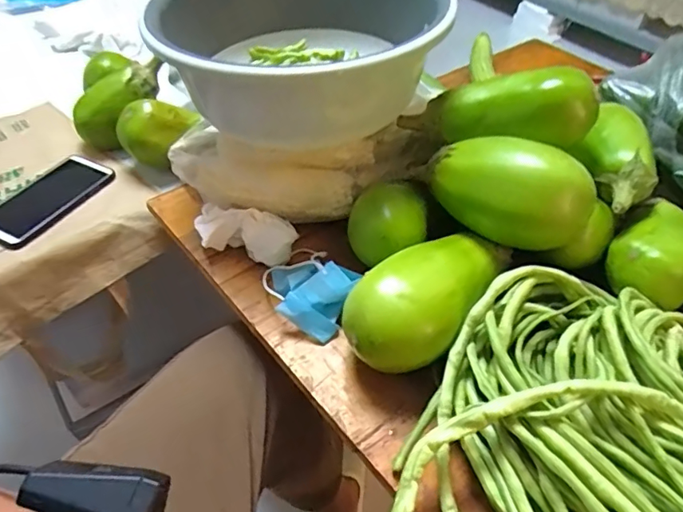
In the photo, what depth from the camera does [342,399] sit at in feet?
1.422

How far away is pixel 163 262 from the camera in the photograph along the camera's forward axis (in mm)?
638

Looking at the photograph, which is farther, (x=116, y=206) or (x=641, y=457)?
(x=116, y=206)

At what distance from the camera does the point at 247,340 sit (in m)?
0.530

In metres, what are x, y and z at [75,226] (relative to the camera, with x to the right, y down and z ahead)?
(-0.314, -0.034, 0.599)

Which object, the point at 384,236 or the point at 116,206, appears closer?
the point at 384,236

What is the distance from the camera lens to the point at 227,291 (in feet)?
1.682

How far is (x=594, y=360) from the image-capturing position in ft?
1.239

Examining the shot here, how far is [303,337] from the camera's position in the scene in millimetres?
474

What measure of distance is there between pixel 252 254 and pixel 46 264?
0.793 ft

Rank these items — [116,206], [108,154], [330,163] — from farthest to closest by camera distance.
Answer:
[108,154], [116,206], [330,163]

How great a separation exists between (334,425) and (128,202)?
0.391 m

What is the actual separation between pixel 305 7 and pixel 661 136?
0.448 meters

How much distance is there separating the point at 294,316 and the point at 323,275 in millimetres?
46

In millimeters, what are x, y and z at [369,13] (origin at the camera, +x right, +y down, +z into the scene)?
(36, -317, 663)

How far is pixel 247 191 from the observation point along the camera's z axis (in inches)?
22.33

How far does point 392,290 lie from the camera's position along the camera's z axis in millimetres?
405

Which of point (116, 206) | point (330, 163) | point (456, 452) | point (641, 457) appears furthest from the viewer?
point (116, 206)

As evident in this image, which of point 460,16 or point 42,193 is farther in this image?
point 460,16

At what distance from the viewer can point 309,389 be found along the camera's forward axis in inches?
17.24

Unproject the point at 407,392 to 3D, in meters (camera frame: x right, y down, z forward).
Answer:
(0.057, 0.118, 0.439)

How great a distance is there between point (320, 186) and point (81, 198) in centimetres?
31.2

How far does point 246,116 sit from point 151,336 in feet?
1.184
